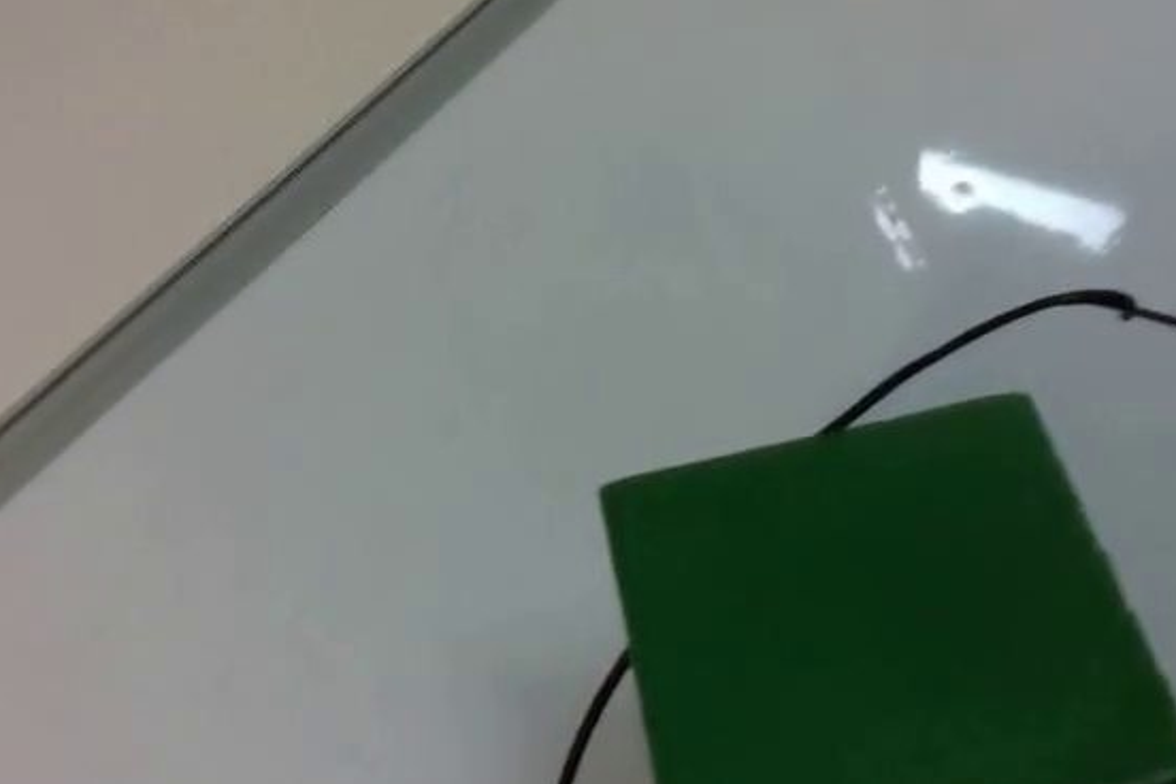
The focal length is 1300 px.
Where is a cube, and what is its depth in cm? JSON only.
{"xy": [887, 657], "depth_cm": 13.3}
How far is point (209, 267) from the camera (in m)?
0.265
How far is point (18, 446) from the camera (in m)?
0.243
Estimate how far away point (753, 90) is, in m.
0.272
